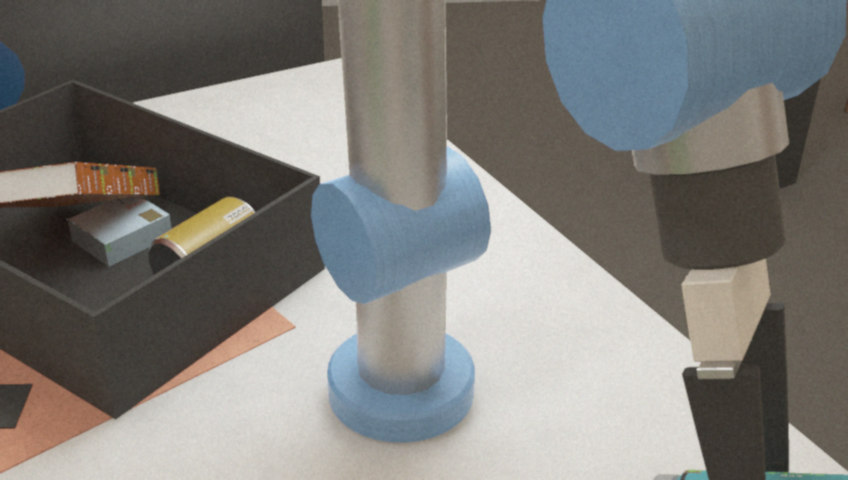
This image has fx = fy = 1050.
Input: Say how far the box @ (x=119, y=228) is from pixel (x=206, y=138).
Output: About 14.0 cm, straight-line.
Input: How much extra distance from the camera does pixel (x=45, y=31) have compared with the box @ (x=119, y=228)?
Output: That's about 35.0 cm.
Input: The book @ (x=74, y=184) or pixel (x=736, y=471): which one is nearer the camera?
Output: It looks like pixel (x=736, y=471) is nearer.
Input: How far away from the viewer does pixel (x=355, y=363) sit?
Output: 98.9 cm, roughly.
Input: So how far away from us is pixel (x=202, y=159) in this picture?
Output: 120.7 cm, roughly.
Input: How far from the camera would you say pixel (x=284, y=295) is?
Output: Depth: 112.6 cm.
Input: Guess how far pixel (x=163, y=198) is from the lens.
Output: It's roughly 129.1 cm from the lens.
